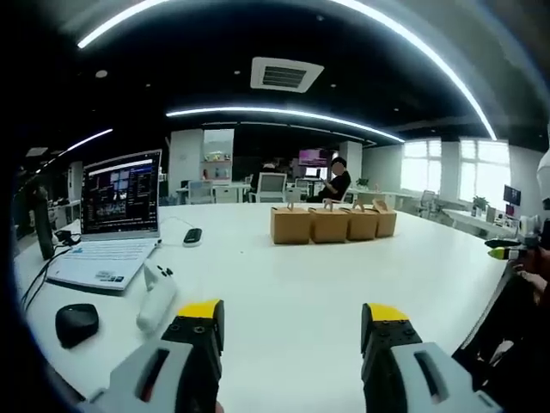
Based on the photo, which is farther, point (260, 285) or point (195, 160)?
point (195, 160)

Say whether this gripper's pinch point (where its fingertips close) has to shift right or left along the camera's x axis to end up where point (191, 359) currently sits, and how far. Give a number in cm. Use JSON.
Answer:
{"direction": "left", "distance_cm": 3.5}

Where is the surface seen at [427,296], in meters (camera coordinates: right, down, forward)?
(0.246, 0.131, 0.232)

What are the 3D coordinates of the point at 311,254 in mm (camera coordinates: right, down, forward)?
(54, 76, 426)

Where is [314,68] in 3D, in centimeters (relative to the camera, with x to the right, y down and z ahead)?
(33.8, -204.0, 174.7)

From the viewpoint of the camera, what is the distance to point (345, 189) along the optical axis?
8.592 feet

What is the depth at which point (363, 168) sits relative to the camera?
645.8cm

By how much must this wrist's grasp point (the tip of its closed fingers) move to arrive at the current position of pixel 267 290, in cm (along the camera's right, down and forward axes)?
(-3.1, 5.9, 15.2)

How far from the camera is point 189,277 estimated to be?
28.5 centimetres

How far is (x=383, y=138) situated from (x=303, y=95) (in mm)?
3757

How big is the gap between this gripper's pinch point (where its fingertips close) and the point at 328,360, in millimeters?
107

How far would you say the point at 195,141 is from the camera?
4453 millimetres

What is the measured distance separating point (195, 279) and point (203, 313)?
0.773ft

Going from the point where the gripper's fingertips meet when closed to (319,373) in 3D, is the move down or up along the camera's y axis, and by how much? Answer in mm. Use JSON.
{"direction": "down", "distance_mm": 98}

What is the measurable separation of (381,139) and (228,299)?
676.6 centimetres

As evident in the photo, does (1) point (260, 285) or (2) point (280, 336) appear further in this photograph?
(1) point (260, 285)

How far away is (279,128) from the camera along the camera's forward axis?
5105 millimetres

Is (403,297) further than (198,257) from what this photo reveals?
No

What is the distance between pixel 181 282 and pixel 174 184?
5.45m

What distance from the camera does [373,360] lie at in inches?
2.20

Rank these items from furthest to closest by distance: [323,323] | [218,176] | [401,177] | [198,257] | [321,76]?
[401,177] > [218,176] > [321,76] > [198,257] > [323,323]

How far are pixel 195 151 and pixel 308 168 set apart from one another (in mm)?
3431

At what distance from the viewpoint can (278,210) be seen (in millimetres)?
499

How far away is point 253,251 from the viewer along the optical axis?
42.5cm

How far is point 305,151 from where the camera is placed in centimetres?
343.2

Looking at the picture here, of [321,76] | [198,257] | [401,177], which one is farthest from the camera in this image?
[401,177]

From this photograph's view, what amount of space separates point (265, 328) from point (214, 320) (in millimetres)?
136
